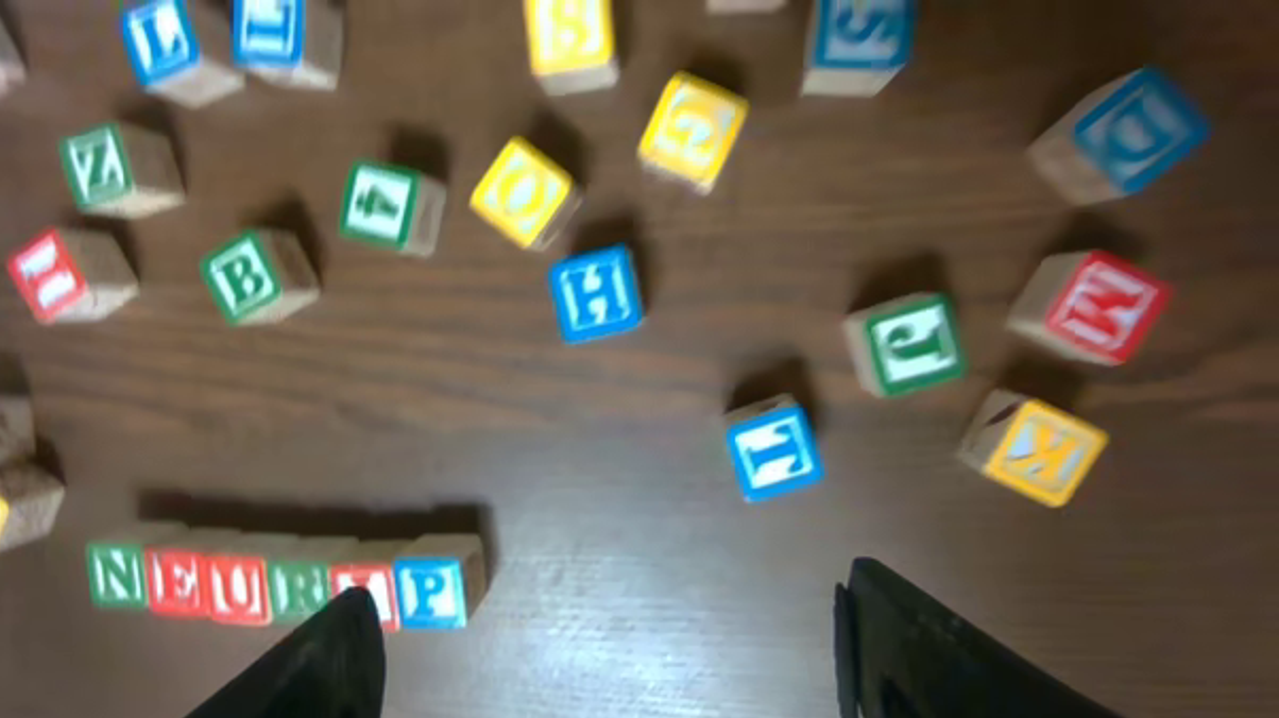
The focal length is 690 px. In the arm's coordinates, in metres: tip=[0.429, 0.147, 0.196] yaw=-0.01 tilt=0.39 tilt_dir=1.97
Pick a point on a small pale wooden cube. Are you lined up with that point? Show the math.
Small pale wooden cube: at (1, 508)
Going straight down, the gripper lands at: (671, 426)
Error right in the picture ~ -0.309 m
Error up in the picture ~ -0.044 m
Picture right, in the arm's axes = (cos(yaw), sin(yaw)) = (cos(-0.01), sin(-0.01)) = (1.000, -0.010)
Picture up, in the arm's axes = (-sin(yaw), cos(yaw)) = (0.010, 1.000)
Move = error right * picture right + error up * picture up = -0.309 * (1.000, -0.010) + (-0.044) * (0.010, 1.000) = (-0.309, -0.041) m
Target = tip + move = (0.429, 0.147) + (-0.309, -0.041) = (0.120, 0.106) m
Length of the move = sqrt((-0.309)**2 + (-0.041)**2) = 0.312 m
Lined up (within 0.02 m)? 0.312 >= 0.02, so no
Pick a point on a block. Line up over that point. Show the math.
Block: at (1135, 128)
Going straight down, the gripper lands at: (671, 426)
Error right in the picture ~ 0.154 m
Error up in the picture ~ 0.109 m
Picture right, in the arm's axes = (cos(yaw), sin(yaw)) = (cos(-0.01), sin(-0.01)) = (1.000, -0.010)
Picture up, in the arm's axes = (-sin(yaw), cos(yaw)) = (0.010, 1.000)
Move = error right * picture right + error up * picture up = 0.154 * (1.000, -0.010) + 0.109 * (0.010, 1.000) = (0.155, 0.107) m
Target = tip + move = (0.429, 0.147) + (0.155, 0.107) = (0.584, 0.254) m
Length of the move = sqrt(0.155**2 + 0.107**2) = 0.188 m
Lined up before moving (within 0.02 m)? 0.188 >= 0.02, so no
